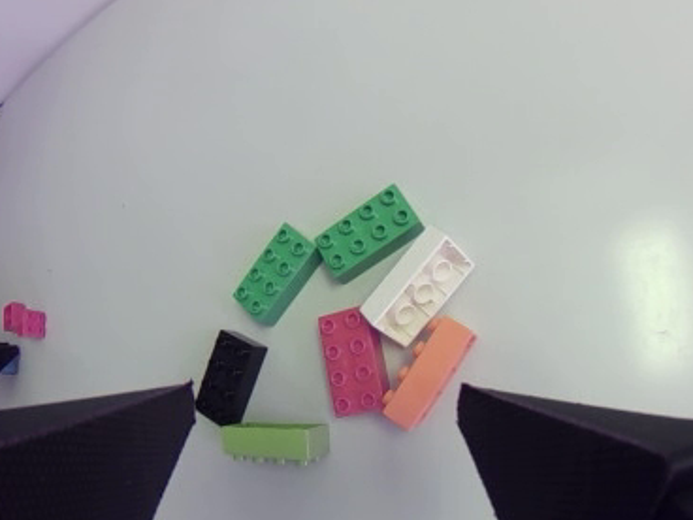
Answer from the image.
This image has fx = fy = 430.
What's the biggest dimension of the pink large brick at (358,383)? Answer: Best guess, 2.4 in.
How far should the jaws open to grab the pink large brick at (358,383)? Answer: 1.3 in or so.
